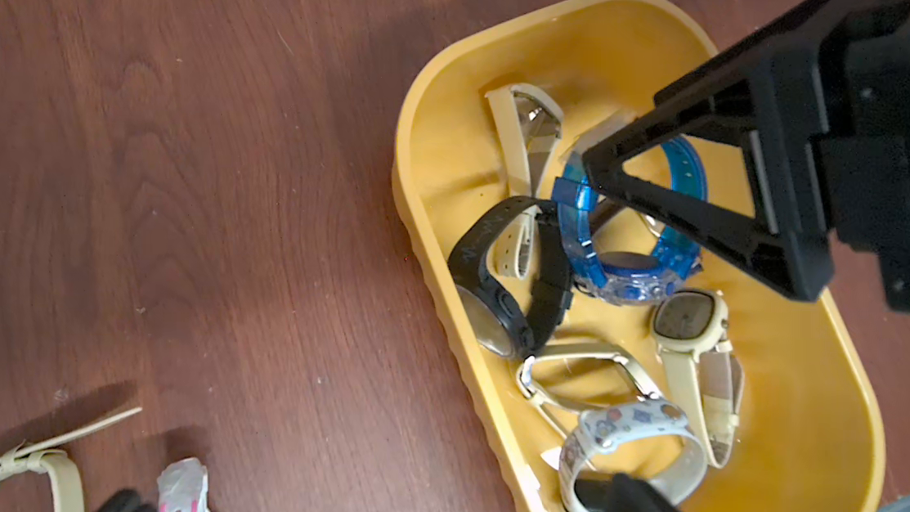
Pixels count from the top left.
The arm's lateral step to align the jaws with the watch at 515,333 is 2.3 inches right.
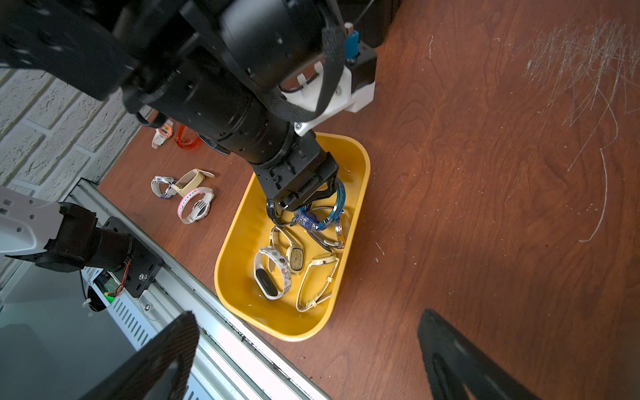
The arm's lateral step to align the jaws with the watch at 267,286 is 2.3 inches left.
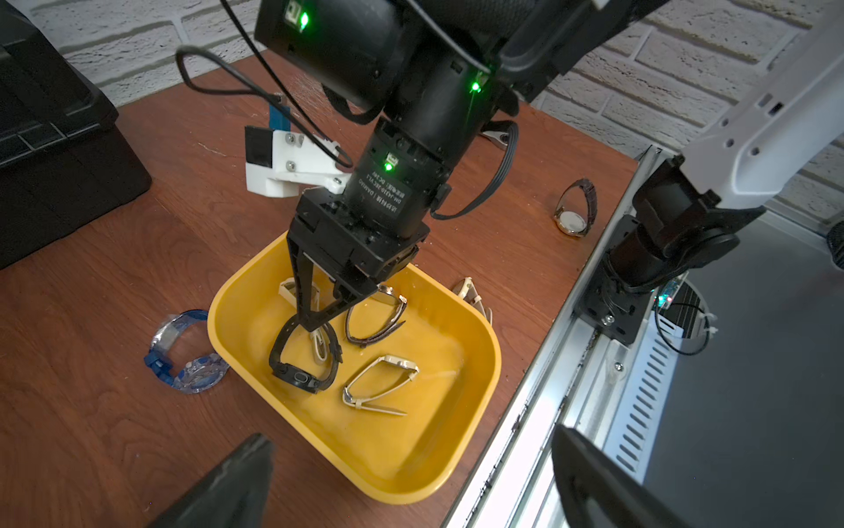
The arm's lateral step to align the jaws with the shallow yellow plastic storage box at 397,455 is 0.7 inches left.
